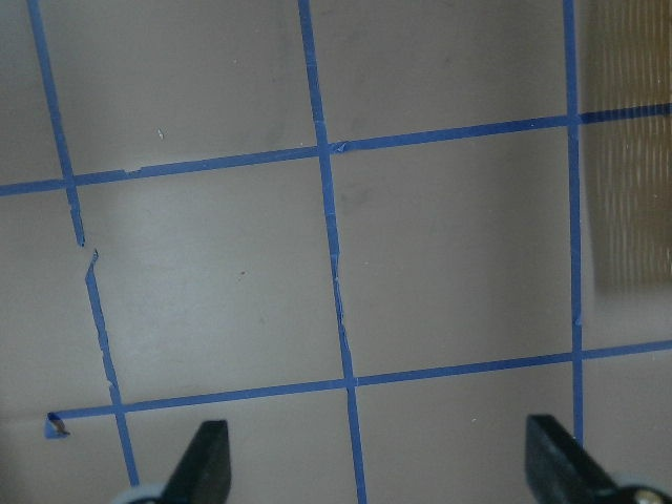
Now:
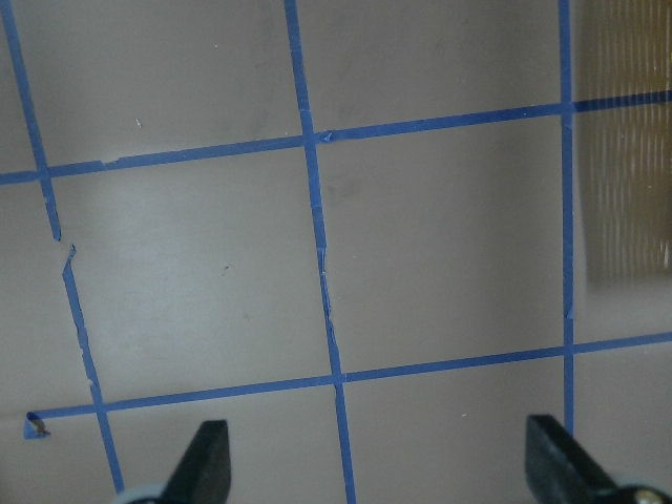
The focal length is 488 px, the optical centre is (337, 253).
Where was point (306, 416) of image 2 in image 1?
[318, 419]
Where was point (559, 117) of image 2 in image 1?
[565, 128]
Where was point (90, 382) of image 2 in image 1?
[110, 384]
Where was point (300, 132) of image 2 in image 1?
[315, 143]
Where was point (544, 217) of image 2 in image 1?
[552, 226]
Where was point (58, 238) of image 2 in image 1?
[81, 244]
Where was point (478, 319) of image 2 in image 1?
[487, 325]
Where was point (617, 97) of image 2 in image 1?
[622, 109]
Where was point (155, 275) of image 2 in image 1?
[174, 280]
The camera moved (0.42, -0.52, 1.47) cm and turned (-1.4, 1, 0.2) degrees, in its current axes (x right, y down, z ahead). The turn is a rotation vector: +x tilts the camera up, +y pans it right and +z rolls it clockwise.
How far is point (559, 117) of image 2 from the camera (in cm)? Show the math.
In image 1: (565, 128)
Lens distortion: small
With the camera's turn undone = (565, 128) rotated by (1.4, -1, -0.2) degrees = (556, 115)
Shift in x = 556 - 559 = -3 px, too small to triangulate
Depth ≈ 44.6 cm
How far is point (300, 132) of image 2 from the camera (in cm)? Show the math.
In image 1: (315, 143)
Lens distortion: small
With the camera's turn undone = (315, 143) rotated by (1.4, -1, -0.2) degrees = (306, 130)
Shift in x = 306 - 300 = 6 px, too small to triangulate
Depth ≈ 44.3 cm
